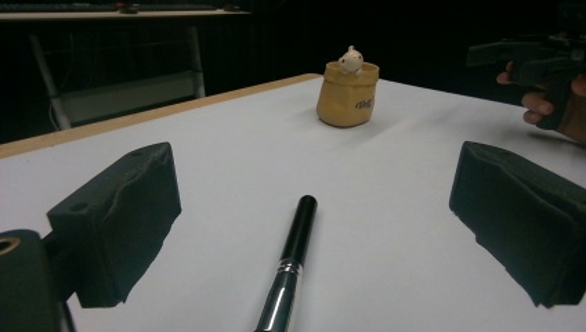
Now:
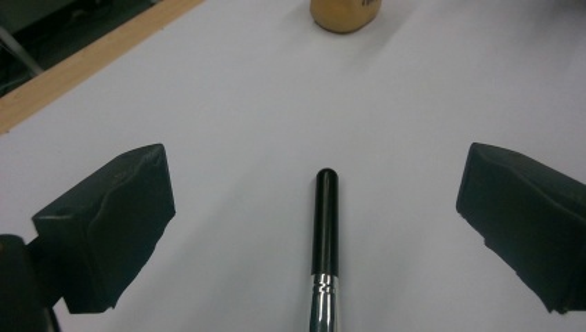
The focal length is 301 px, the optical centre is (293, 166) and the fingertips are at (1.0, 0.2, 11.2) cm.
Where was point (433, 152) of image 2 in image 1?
[406, 202]
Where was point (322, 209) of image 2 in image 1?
[300, 218]
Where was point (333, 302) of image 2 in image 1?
[294, 281]
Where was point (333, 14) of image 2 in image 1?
[333, 112]
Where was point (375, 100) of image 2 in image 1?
[359, 166]
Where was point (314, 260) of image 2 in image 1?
[284, 252]
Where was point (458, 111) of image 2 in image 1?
[430, 179]
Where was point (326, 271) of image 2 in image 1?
[292, 257]
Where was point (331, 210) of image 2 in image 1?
[306, 220]
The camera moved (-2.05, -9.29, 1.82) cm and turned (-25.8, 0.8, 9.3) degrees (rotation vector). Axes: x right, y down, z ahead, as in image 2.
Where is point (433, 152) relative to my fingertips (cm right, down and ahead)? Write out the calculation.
Match in image 1: (406, 202)
Lens distortion: small
With the camera's turn undone = (406, 202) rotated by (25.8, -0.8, -9.3) degrees = (401, 43)
Shift in y = 43 − 152 = -109 px
Pixels from centre = 43 − 166 = -123 px
Depth = (focal length × move down − pixels from centre × move ahead) / shift = (301 × (-9.29) − (-123) × 1.82) / (-109) = (-2796.29 − (-223.86)) / (-109) = -2572.43 / (-109) = 23.6 cm
Right of the camera = (x − centre x) × depth / focal length = (433 − 293) × 23.6 / 301 = 11.0 cm
Down from the camera = (y − centre y) × depth / focal length = (152 − 166) × 23.6 / 301 = -1.1 cm
From the fingertips = (right, down, depth) − fingertips = (11.0, -1.1, 23.6) − (1.0, 0.2, 11.2) = (10.0, -1.3, 12.4) cm
If I closed now, would that point be between the fingertips? no
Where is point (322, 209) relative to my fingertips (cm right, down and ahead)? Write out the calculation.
Match in image 1: (300, 218)
Lens distortion: small
With the camera's turn undone = (300, 218) rotated by (25.8, -0.8, -9.3) degrees = (293, 79)
Shift in y = 79 − 209 = -130 px
Pixels from centre = 79 − 166 = -87 px
Depth = (focal length × move down − pixels from centre × move ahead) / shift = (301 × (-9.29) − (-87) × 1.82) / (-130) = (-2796.29 − (-158.34)) / (-130) = -2637.95 / (-130) = 20.3 cm
Right of the camera = (x − centre x) × depth / focal length = (322 − 293) × 20.3 / 301 = 2.0 cm
Down from the camera = (y − centre y) × depth / focal length = (209 − 166) × 20.3 / 301 = 2.9 cm
From the fingertips = (right, down, depth) − fingertips = (2.0, 2.9, 20.3) − (1.0, 0.2, 11.2) = (1.0, 2.7, 9.1) cm
If I closed now, would that point be between the fingertips? no
